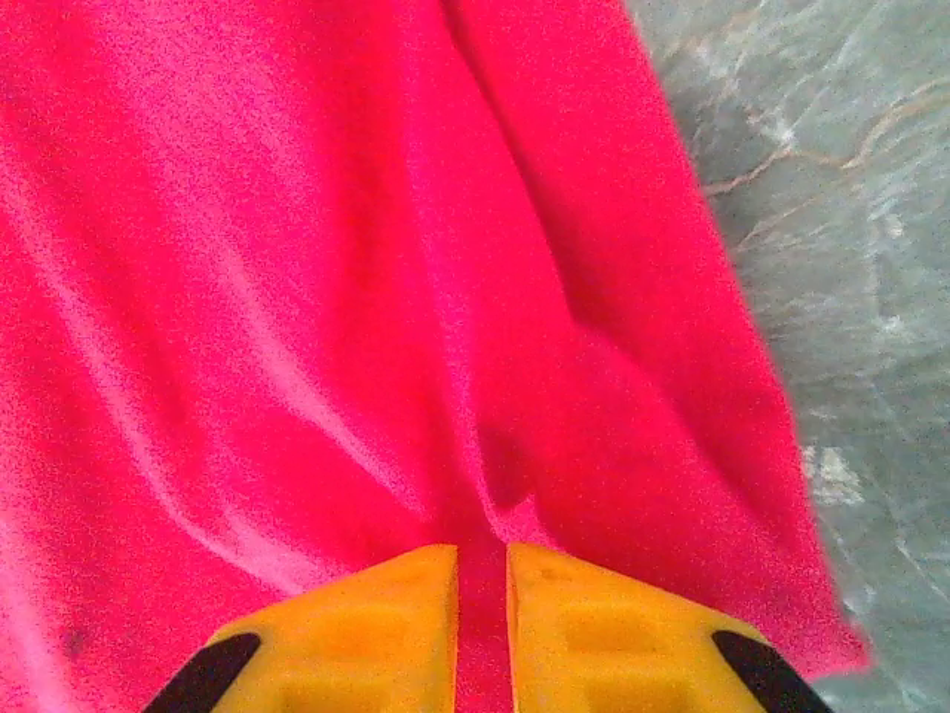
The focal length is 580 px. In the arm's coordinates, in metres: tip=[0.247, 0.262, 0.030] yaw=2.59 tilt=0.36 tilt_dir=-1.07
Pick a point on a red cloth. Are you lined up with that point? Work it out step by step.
Red cloth: pixel (367, 282)
Where the gripper would land: (502, 533)
Gap right in the picture ≈ -0.024 m
Gap up in the picture ≈ 0.044 m
Picture right, in the arm's axes = (cos(yaw), sin(yaw)) = (cos(2.59), sin(2.59)) = (-0.852, 0.524)
Picture up, in the arm's axes = (-sin(yaw), cos(yaw)) = (-0.524, -0.852)
Move = gap right × picture right + gap up × picture up = -0.024 × (-0.852, 0.524) + 0.044 × (-0.524, -0.852) = (-0.003, -0.050) m
New position = tip + move = (0.247, 0.262) + (-0.003, -0.050) = (0.244, 0.212) m
Length of the move = √((-0.003)² + (-0.050)²) = 0.050 m
Lined up (within 0.02 m)? 0.050 ≥ 0.02, so no
